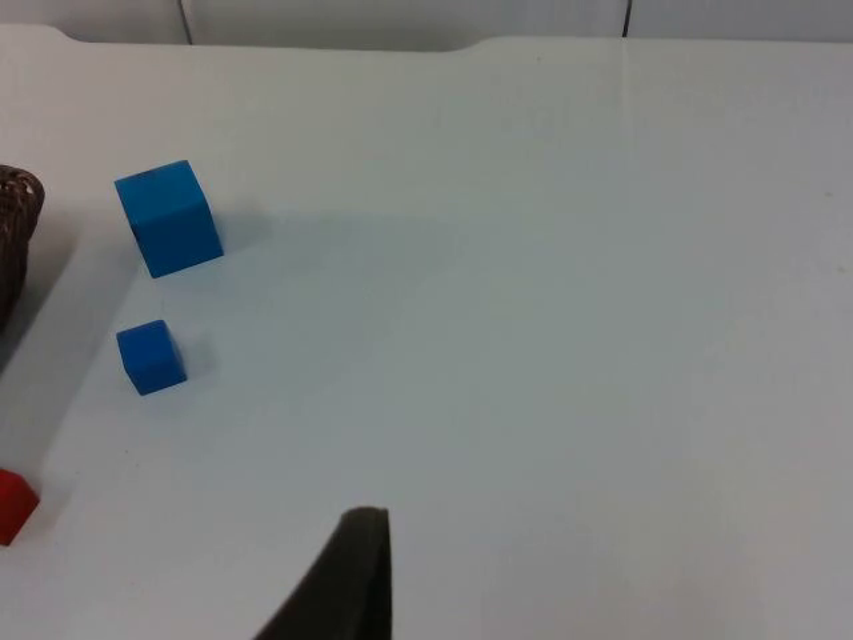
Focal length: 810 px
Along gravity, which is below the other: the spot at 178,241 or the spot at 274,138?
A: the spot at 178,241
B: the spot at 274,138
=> B
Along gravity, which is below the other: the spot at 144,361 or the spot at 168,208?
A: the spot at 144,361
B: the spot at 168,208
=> A
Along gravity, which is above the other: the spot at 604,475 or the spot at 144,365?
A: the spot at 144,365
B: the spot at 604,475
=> A
